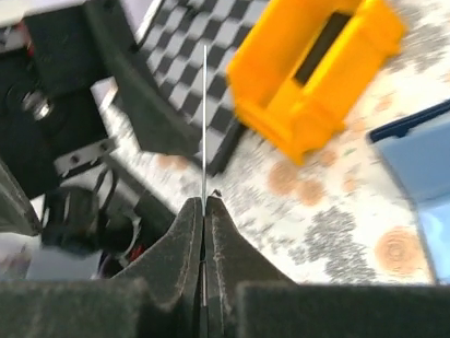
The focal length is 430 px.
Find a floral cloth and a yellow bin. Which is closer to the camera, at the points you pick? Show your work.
Floral cloth: pixel (331, 219), depth ≈ 41.6 cm
Yellow bin: pixel (326, 32), depth ≈ 48.2 cm
Compare the depths: 41.6 < 48.2
Closer to the camera: floral cloth
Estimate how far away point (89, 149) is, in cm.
26.9
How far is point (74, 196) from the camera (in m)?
0.53
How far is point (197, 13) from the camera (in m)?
0.65
